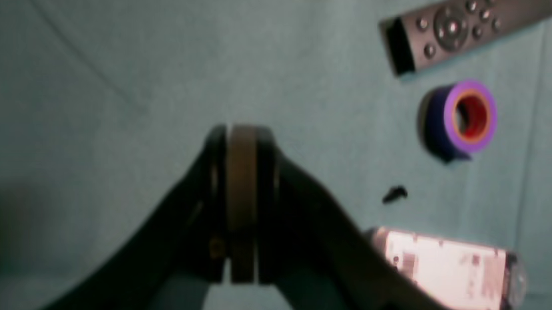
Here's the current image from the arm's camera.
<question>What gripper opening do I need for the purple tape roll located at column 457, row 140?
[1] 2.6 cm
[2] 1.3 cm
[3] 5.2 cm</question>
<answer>3</answer>
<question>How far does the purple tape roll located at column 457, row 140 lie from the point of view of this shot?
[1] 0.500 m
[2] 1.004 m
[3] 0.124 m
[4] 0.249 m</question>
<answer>4</answer>
